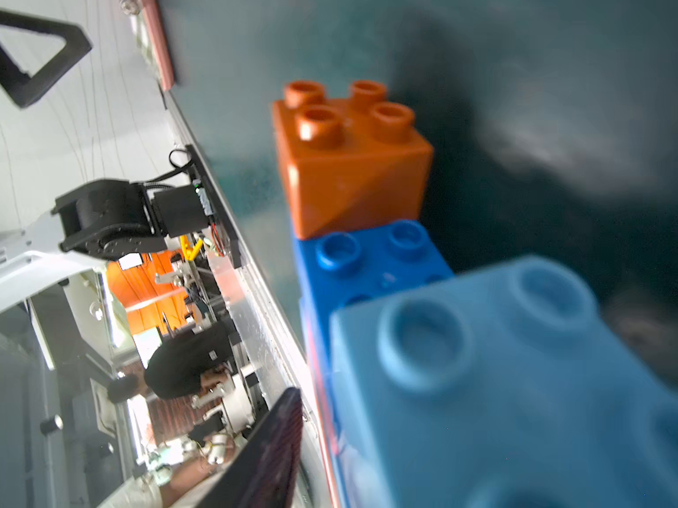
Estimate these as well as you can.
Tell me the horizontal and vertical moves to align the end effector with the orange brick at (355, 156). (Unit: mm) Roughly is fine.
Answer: Left: 2 mm; up: 74 mm
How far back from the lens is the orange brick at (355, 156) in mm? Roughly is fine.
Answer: 67 mm
